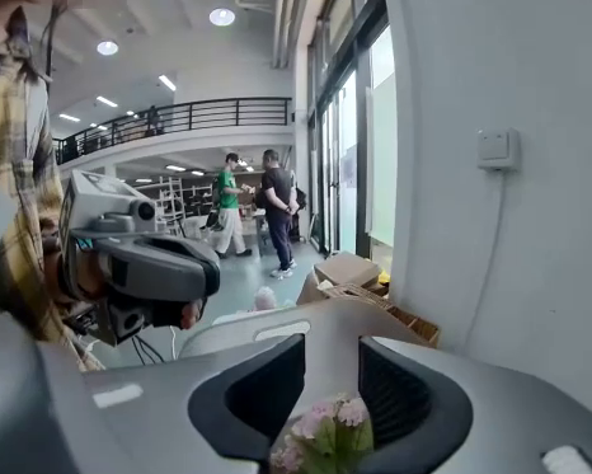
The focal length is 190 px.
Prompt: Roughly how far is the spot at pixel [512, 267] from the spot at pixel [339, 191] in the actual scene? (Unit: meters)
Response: 2.124 m

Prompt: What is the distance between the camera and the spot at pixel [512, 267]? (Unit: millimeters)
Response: 237 mm

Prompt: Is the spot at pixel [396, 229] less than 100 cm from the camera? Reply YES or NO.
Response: YES

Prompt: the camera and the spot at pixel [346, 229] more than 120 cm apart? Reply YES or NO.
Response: YES

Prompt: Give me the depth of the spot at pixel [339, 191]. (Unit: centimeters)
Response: 226.5 cm

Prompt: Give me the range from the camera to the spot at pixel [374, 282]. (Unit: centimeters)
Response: 72.3 cm

